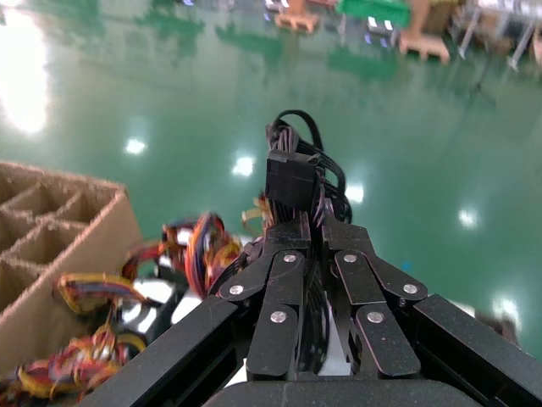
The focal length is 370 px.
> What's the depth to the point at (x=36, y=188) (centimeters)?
I'd say 68.6 centimetres.
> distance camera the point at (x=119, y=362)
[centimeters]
The point at (x=119, y=362) sits about 42.5 centimetres away.
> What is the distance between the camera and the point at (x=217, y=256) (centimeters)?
I'd say 53.5 centimetres.
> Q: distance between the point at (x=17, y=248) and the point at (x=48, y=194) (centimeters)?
It's about 15.5 centimetres.
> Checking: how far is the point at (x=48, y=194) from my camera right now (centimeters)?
69.7 centimetres, roughly.
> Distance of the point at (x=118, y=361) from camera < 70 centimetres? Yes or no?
Yes.
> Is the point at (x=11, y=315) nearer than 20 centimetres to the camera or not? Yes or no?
No.
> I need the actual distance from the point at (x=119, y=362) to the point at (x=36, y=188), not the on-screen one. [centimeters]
Roughly 41.8 centimetres.
